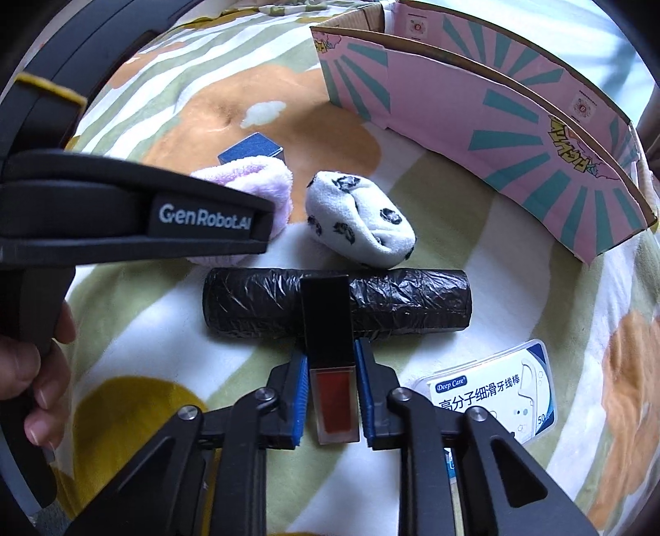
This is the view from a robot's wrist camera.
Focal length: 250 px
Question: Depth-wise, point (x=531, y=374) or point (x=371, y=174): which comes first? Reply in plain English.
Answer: Of point (x=531, y=374) and point (x=371, y=174), the one in front from the camera's view is point (x=531, y=374).

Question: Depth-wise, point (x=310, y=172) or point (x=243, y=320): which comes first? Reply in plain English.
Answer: Of point (x=310, y=172) and point (x=243, y=320), the one in front from the camera's view is point (x=243, y=320).

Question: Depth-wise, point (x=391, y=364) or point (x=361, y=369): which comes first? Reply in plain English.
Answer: Of point (x=391, y=364) and point (x=361, y=369), the one in front from the camera's view is point (x=361, y=369).

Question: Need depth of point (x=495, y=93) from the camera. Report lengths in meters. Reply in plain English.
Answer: Judging by eye, point (x=495, y=93) is 0.096 meters from the camera.

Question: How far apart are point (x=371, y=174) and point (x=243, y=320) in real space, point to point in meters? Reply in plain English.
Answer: Measured point to point, point (x=371, y=174) and point (x=243, y=320) are 0.130 meters apart.

